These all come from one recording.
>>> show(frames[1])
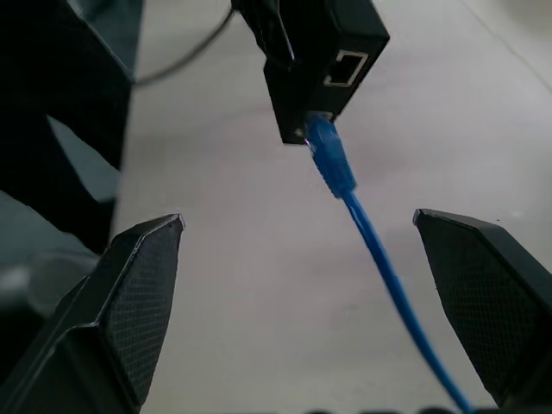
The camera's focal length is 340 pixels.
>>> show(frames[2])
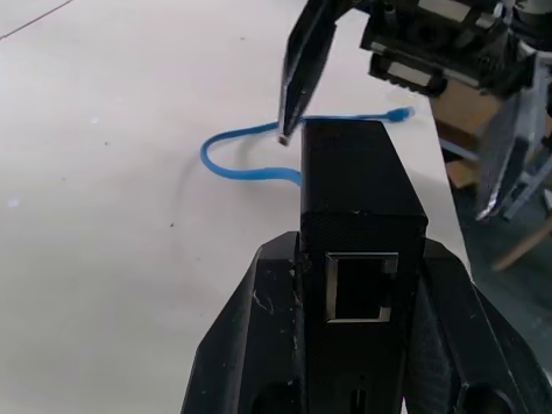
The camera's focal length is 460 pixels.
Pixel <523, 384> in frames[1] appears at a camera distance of 0.061 m.
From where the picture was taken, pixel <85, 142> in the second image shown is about 0.297 m away.
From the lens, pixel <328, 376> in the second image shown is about 0.083 m away.
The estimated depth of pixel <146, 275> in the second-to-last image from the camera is 0.074 m.
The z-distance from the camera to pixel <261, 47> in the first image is 0.130 m.
